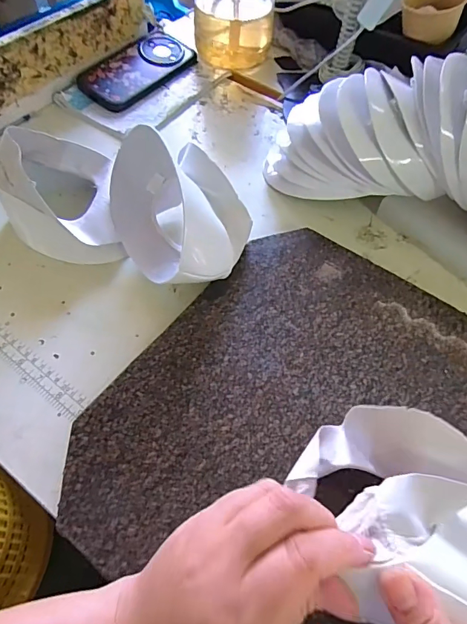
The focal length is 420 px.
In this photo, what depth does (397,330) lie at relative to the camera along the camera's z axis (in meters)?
0.373

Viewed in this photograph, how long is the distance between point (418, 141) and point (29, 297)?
396 millimetres

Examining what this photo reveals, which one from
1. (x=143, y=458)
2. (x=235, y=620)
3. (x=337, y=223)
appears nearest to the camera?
(x=235, y=620)

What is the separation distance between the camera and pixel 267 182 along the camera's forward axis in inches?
19.30

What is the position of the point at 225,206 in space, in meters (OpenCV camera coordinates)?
(-0.007, -0.095, 0.379)

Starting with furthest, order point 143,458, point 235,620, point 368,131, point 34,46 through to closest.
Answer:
point 34,46, point 368,131, point 143,458, point 235,620

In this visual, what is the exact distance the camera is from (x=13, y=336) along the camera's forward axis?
0.382 metres

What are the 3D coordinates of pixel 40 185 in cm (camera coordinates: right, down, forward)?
(-21.2, -13.9, 45.8)

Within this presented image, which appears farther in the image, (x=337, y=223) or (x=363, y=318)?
(x=337, y=223)

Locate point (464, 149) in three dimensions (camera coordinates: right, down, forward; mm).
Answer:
(203, -142, 366)

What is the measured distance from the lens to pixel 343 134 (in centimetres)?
39.3

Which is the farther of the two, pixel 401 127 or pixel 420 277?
pixel 420 277

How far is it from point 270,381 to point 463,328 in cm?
18.4

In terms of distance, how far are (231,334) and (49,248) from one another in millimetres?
214

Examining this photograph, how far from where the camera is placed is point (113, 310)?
0.394 m

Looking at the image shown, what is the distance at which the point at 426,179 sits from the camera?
15.82 inches

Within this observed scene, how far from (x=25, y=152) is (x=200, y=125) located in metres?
0.228

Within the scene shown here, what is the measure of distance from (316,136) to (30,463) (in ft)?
1.286

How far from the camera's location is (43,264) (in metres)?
0.421

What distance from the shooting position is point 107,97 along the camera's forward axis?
55.2cm

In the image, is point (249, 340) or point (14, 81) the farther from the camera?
point (14, 81)

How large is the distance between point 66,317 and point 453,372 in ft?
1.143

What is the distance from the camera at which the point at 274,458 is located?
0.313 m
